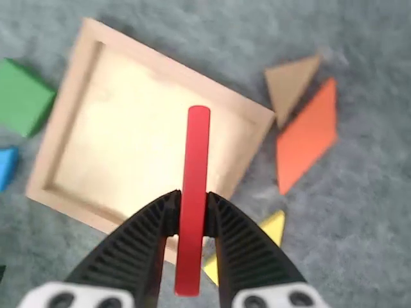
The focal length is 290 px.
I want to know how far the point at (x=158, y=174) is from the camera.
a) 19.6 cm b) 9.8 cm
a
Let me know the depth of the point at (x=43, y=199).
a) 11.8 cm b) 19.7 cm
b
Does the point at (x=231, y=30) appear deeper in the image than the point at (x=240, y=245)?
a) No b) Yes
b
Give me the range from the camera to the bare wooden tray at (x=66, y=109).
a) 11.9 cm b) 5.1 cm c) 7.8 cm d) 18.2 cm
d
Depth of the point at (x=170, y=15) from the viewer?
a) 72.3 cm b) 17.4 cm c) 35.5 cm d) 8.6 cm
b
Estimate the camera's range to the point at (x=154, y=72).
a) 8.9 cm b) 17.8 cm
b
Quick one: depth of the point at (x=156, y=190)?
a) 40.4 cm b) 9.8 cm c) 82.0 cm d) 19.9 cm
d
